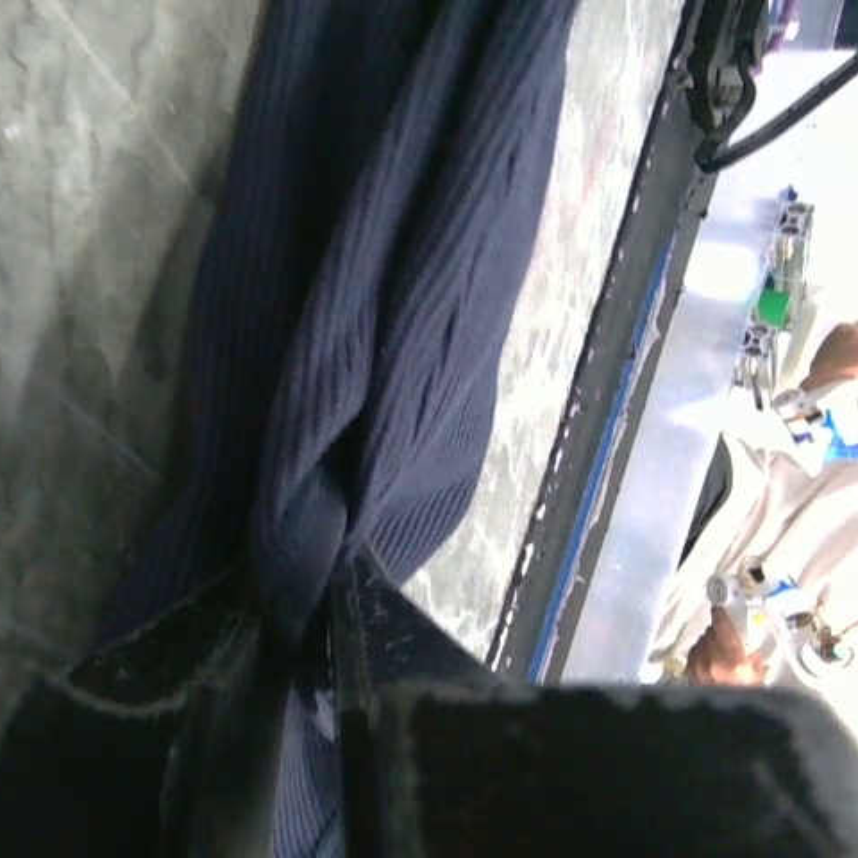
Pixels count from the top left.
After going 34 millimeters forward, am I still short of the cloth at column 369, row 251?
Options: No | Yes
No

